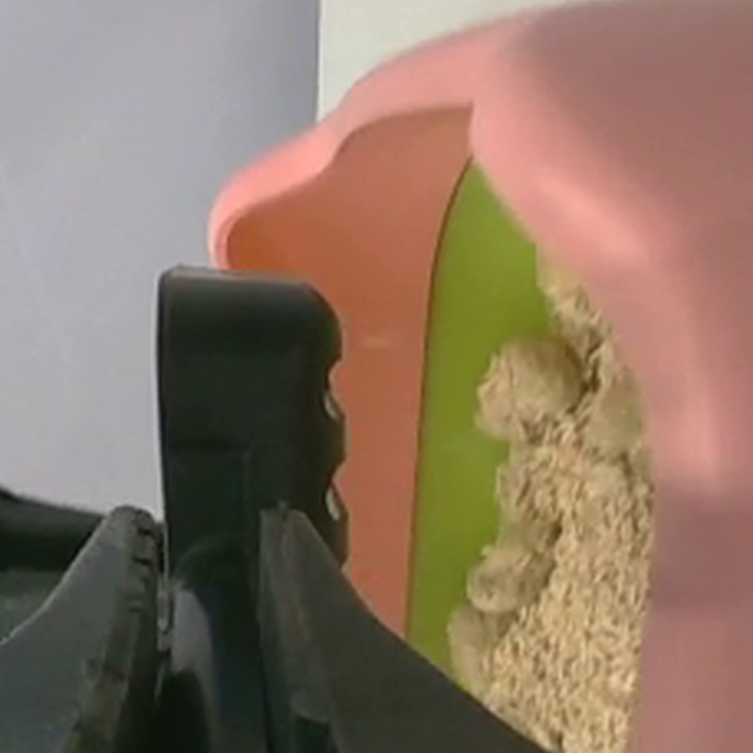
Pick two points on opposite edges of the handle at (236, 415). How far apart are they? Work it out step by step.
Real span ≈ 2.6 cm
Edges: (158, 418), (333, 413)
Span in pixels = √((333 - 158)² + (418 - 413)²) = 175 px
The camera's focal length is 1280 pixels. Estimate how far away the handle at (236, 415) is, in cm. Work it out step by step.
Depth = focal length × real span / span in pixels = 1280 × 2.6 / 175 = 19.0 cm
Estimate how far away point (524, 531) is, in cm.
38.4
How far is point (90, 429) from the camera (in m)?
0.87
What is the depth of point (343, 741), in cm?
8.1
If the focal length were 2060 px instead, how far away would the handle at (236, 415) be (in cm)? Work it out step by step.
Depth = focal length × real span / span in pixels = 2060 × 2.6 / 175 = 30.6 cm
